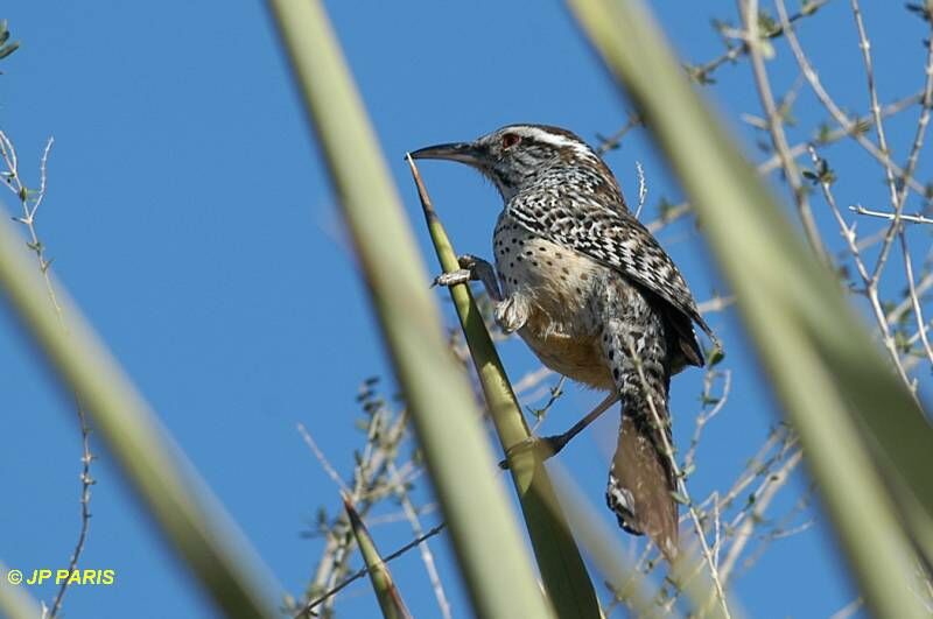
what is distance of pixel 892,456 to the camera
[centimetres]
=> 27.8 centimeters
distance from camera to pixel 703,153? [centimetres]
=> 28.2 centimeters
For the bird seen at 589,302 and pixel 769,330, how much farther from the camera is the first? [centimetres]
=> 34.7 centimeters
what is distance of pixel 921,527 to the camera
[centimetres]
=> 28.3 centimeters
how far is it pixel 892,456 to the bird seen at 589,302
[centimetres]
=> 35.1 centimeters
